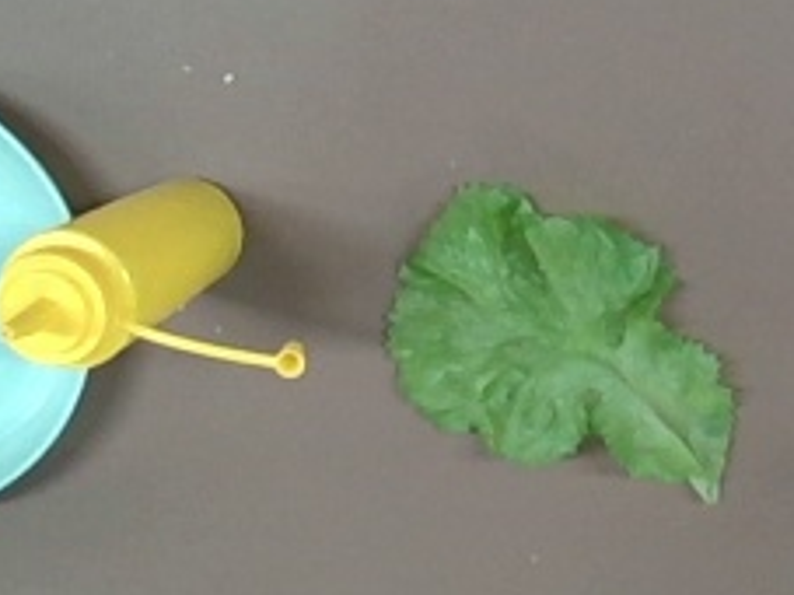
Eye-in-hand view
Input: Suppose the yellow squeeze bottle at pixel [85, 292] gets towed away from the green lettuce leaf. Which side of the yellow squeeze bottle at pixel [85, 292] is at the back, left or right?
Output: right
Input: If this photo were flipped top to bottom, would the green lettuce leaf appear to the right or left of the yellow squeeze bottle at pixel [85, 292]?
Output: right
